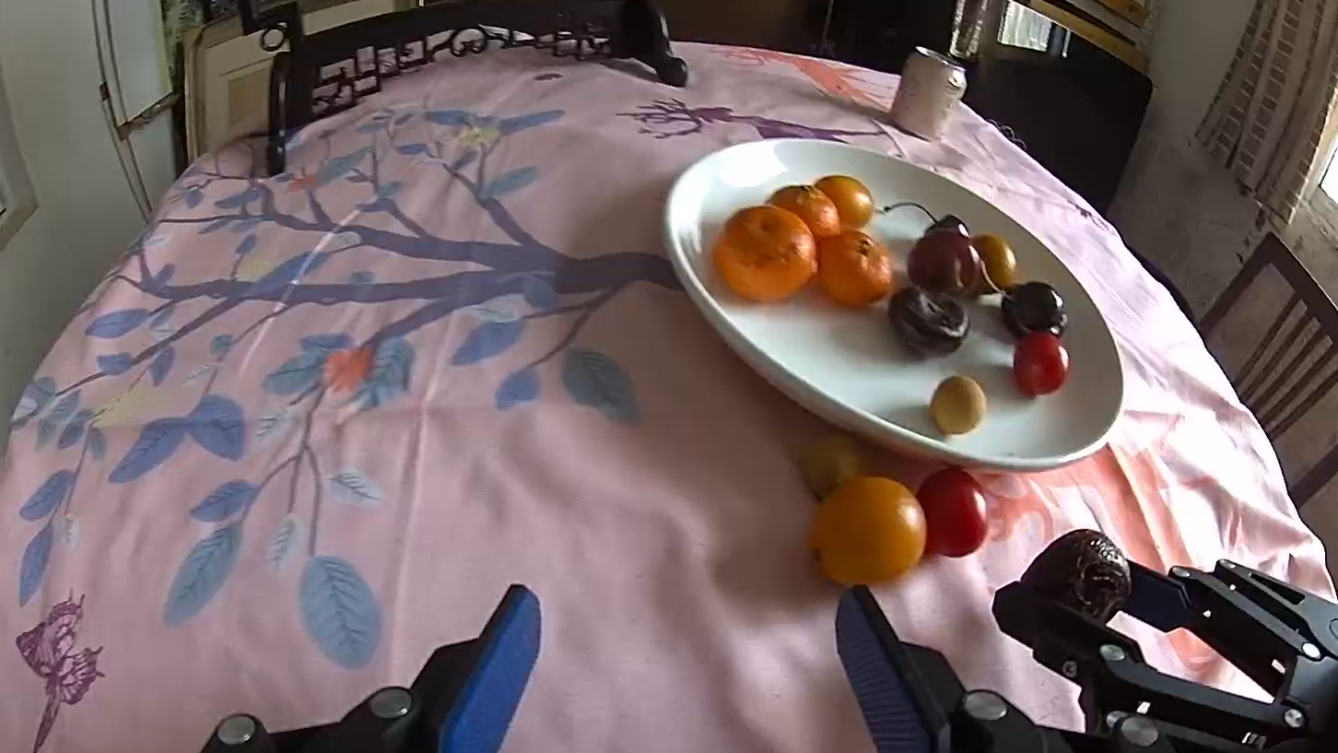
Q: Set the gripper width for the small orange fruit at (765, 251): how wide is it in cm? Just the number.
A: 4
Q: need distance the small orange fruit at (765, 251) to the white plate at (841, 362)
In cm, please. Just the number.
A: 6
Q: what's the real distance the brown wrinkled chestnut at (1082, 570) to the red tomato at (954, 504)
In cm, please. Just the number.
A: 5
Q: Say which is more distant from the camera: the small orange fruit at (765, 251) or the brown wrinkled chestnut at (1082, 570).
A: small orange fruit
